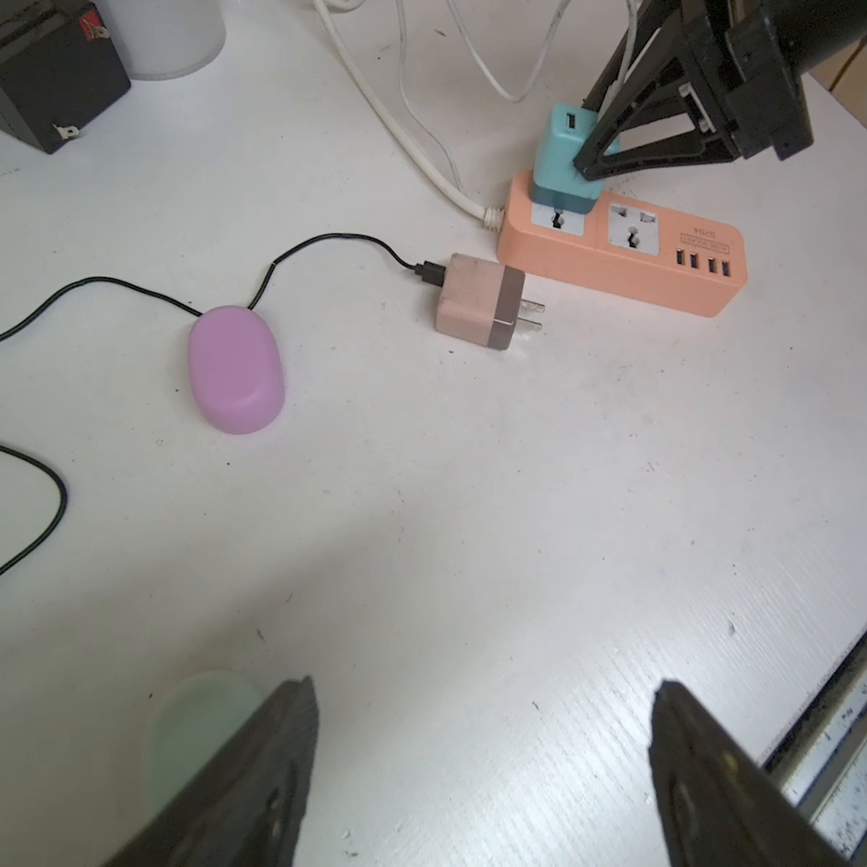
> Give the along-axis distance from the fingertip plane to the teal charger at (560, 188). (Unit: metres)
about 0.256 metres
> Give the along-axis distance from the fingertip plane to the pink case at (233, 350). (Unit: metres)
about 0.161 metres
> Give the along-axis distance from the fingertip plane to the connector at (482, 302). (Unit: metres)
about 0.208 metres
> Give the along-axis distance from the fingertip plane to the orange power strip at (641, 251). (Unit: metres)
about 0.250 metres
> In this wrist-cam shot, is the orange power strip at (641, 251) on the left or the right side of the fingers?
right
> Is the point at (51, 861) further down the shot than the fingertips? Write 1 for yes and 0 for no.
1
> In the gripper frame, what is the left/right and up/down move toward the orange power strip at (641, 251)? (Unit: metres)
right 0.098 metres; up 0.047 metres
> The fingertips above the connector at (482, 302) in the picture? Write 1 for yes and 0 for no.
0
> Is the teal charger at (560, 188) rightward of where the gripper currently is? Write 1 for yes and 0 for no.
1
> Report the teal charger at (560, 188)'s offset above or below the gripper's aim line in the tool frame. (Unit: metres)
up 0.079 metres
